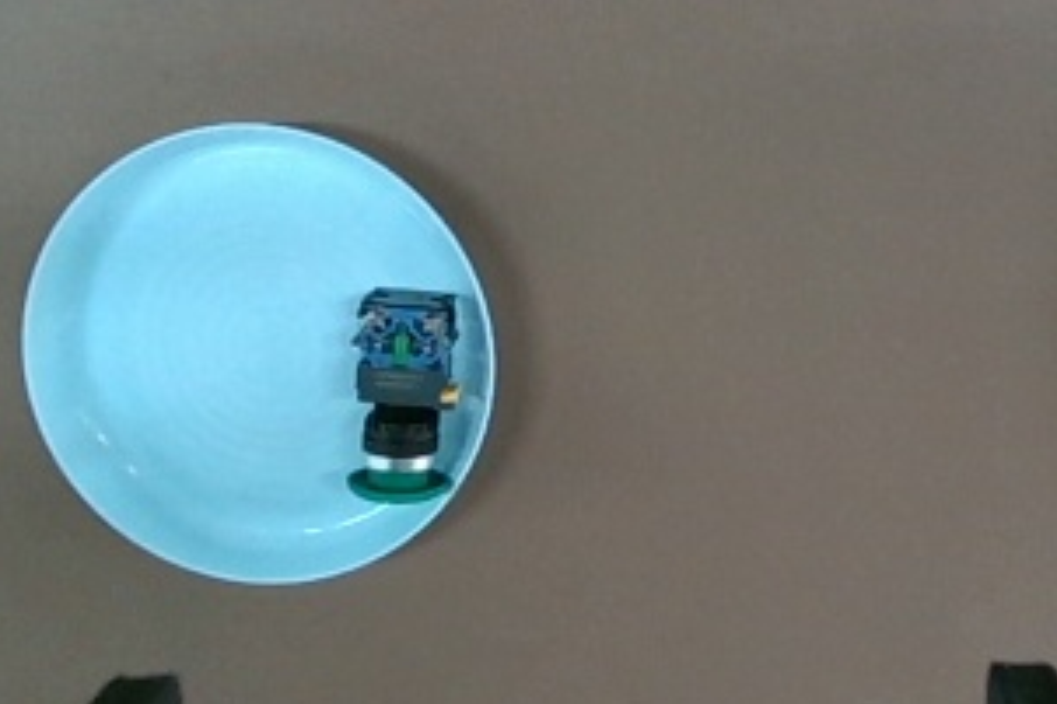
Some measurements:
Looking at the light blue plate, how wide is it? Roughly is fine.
18cm
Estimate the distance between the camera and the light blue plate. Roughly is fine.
54cm
